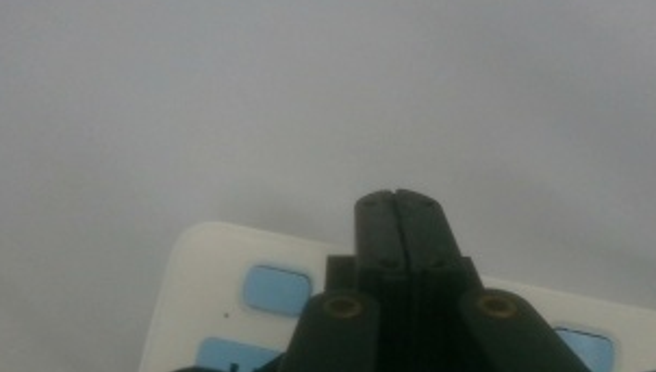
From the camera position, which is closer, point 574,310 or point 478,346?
point 478,346

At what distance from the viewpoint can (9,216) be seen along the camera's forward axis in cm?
17.0

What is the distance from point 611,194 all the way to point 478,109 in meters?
0.056

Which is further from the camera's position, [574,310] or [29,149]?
[29,149]

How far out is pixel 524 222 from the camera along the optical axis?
0.162 metres

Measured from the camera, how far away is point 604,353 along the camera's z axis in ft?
0.404

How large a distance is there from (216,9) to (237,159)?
6.1 centimetres

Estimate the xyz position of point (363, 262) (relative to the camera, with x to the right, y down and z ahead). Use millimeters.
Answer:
(6, 13, 81)

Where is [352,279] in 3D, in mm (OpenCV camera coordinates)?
(5, 17, 84)

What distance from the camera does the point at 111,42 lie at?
18.4 cm

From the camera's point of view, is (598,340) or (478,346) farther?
(598,340)

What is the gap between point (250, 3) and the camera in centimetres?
18.5

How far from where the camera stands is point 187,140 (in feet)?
0.570

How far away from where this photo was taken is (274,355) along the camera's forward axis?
0.127 metres

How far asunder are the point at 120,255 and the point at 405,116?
111 mm

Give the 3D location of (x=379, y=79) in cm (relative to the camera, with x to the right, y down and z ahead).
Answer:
(1.9, -4.0, 17.6)

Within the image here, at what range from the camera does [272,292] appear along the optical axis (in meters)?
0.131

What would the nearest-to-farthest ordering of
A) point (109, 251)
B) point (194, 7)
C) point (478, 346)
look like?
point (478, 346) < point (109, 251) < point (194, 7)

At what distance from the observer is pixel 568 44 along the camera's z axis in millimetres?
177

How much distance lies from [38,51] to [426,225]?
0.554 feet

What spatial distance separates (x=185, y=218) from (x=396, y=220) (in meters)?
0.097

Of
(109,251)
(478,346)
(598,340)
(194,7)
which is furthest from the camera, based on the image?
(194,7)

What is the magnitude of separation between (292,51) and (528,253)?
11.3 cm
